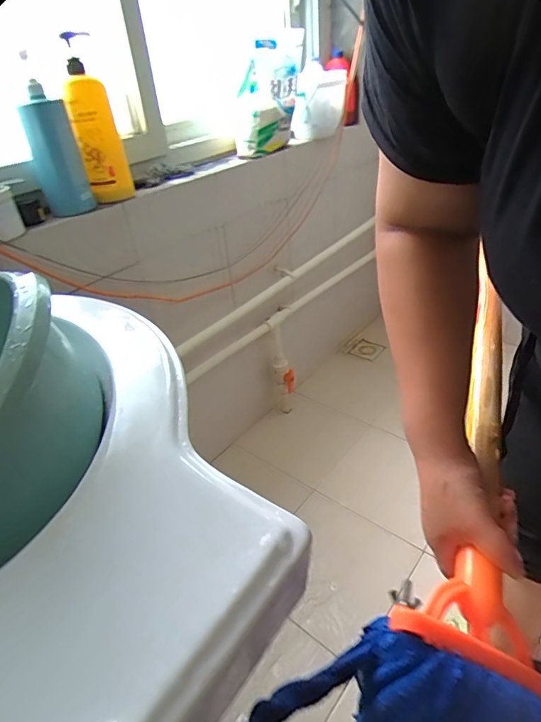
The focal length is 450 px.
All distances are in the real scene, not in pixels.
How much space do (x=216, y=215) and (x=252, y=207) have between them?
120 millimetres

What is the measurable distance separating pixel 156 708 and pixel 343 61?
155.9 centimetres

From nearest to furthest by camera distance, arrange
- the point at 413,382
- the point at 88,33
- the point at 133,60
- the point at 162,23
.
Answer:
1. the point at 413,382
2. the point at 88,33
3. the point at 133,60
4. the point at 162,23

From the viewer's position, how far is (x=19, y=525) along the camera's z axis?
0.287 metres

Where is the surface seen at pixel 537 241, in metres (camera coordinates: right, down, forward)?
(0.134, -0.060, 0.227)

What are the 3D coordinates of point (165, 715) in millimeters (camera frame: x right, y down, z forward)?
(-43, 145, 187)

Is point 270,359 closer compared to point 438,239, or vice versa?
point 438,239

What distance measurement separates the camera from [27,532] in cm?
29.4

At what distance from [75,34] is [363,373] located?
1224 mm

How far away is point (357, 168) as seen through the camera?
1.399 m

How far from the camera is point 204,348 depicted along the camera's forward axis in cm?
109.6

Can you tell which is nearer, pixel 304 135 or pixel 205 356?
pixel 205 356

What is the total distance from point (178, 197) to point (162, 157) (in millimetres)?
103

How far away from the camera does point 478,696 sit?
0.903 feet

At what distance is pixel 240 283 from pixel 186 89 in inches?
18.96

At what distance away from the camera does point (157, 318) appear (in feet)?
3.228

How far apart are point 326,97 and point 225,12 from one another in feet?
1.222

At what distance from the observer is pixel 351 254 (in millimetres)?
1514

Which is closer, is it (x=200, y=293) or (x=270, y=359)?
(x=200, y=293)

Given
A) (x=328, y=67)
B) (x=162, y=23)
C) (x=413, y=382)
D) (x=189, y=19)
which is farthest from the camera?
(x=328, y=67)

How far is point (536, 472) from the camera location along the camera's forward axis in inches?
21.42

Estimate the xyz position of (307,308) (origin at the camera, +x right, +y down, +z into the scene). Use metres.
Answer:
(0.115, -0.165, 1.418)

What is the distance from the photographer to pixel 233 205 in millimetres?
1095
